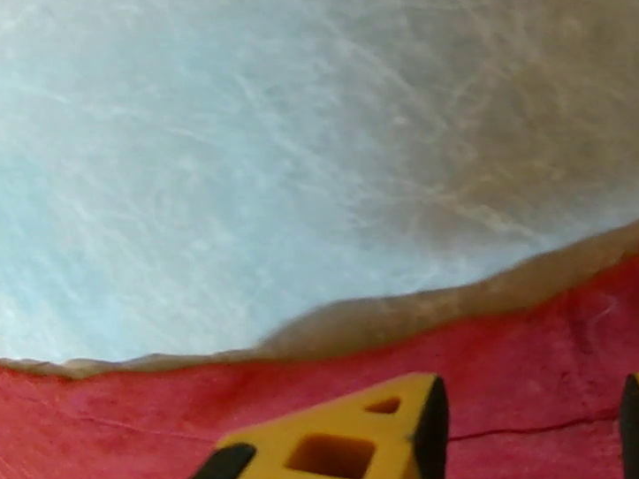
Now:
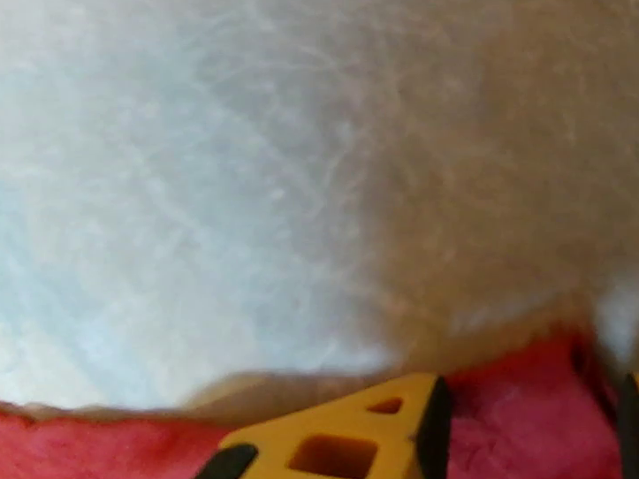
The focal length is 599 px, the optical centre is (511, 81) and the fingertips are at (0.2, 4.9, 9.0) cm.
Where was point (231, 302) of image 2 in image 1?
[333, 230]
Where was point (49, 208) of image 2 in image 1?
[136, 146]
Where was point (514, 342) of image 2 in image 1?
[609, 258]
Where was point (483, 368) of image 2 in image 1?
[578, 286]
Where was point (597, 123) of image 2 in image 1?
out of view
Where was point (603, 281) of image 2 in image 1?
out of view
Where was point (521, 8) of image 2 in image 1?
out of view
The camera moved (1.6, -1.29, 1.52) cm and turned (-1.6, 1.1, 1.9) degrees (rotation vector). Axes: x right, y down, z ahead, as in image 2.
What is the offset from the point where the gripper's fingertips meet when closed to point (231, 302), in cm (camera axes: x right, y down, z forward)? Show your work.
Match in image 1: (333, 230)
Lens distortion: too large to triangulate
Estimated depth ≈ 9.3 cm
Right of the camera ≈ -5.1 cm
Down from the camera ≈ 4.0 cm
From the fingertips = (right, down, depth) - fingertips = (-5.1, 4.0, 9.3) - (0.2, 4.9, 9.0) = (-5.3, -0.9, 0.3) cm
Would closing now pinch that exact spot? no
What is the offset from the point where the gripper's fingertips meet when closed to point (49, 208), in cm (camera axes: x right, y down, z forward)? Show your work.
Match in image 1: (136, 146)
Lens distortion: too large to triangulate
Estimated depth ≈ 9.6 cm
Right of the camera ≈ -10.2 cm
Down from the camera ≈ 2.8 cm
From the fingertips = (right, down, depth) - fingertips = (-10.2, 2.8, 9.6) - (0.2, 4.9, 9.0) = (-10.4, -2.1, 0.6) cm
Would closing now pinch that exact spot? no
